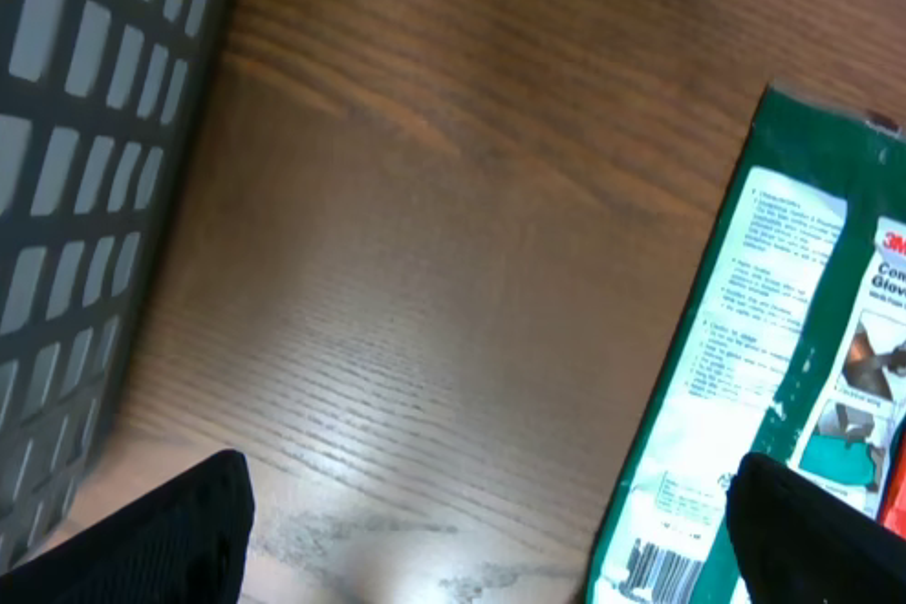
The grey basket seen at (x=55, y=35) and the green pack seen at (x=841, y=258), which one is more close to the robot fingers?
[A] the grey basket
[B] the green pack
A
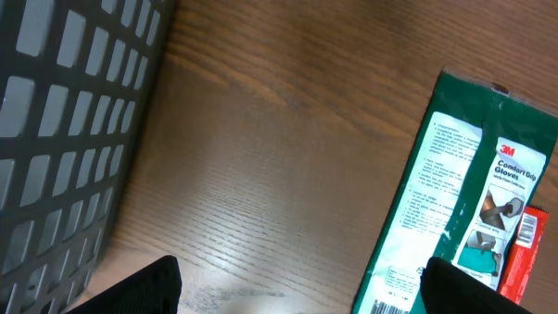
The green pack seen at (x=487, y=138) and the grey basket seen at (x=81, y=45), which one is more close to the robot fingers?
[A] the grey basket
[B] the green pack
A
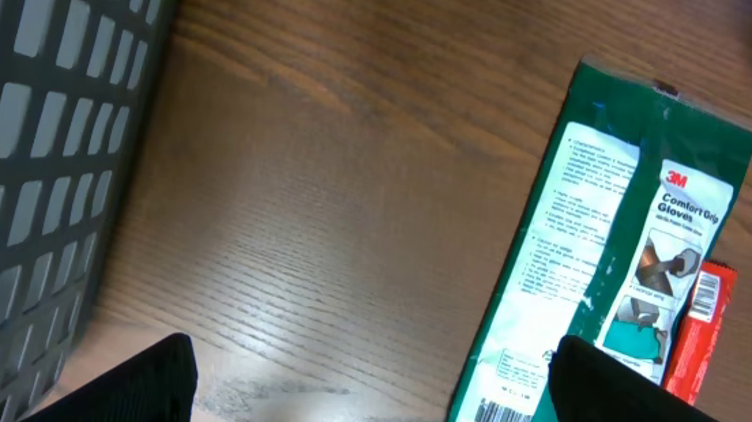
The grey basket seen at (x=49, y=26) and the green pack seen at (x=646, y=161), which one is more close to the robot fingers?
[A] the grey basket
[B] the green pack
A
